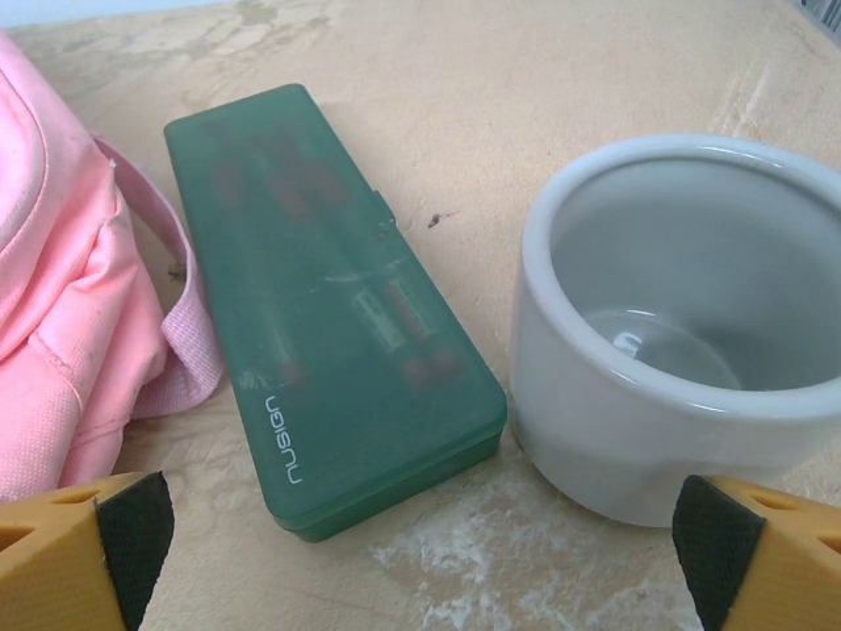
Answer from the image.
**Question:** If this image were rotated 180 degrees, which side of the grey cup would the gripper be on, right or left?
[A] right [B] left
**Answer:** A

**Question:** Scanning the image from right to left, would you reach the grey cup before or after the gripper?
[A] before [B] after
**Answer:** A

